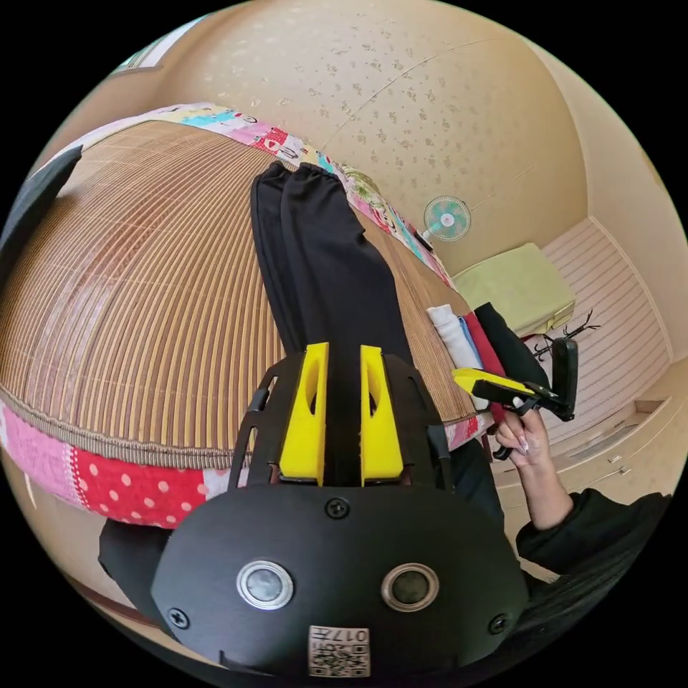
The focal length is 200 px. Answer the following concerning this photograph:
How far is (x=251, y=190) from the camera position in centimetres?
33.7

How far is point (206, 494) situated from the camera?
122 mm

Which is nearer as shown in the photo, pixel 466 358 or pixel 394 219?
pixel 466 358

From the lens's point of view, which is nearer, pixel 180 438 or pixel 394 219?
pixel 180 438

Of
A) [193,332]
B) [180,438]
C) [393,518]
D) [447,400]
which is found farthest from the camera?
[447,400]

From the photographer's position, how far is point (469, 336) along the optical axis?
65.5 centimetres

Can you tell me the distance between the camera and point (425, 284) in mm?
881

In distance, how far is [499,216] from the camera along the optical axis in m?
1.555

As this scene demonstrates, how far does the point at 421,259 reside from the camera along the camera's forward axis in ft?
3.718

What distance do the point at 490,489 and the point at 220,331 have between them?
763 mm

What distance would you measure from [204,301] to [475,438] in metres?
0.846

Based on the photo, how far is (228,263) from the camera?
0.234 m

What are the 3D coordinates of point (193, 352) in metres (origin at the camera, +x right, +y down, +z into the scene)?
(-0.149, 0.001, 0.162)

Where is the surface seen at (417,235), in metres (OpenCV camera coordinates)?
(0.600, -1.006, 1.520)

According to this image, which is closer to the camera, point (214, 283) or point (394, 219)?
point (214, 283)

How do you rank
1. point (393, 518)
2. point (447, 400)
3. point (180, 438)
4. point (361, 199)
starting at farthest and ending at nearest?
point (361, 199)
point (447, 400)
point (180, 438)
point (393, 518)

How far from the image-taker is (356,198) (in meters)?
0.936

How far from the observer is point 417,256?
43.84 inches

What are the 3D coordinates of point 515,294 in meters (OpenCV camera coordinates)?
(1.984, -0.685, 1.851)

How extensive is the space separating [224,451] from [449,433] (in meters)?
0.477

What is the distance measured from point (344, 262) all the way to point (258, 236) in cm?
16.6

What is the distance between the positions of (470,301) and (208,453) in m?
2.746

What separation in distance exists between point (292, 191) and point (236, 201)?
5.74 inches
